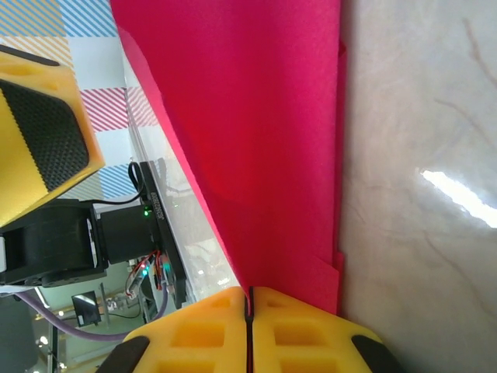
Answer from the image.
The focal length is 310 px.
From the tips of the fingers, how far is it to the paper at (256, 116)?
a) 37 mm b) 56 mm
b
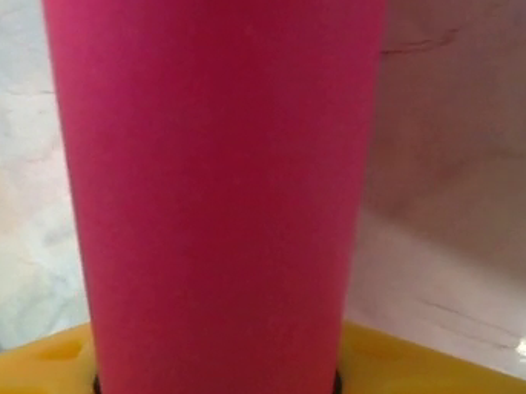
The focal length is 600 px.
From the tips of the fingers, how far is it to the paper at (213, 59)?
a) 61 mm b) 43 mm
a
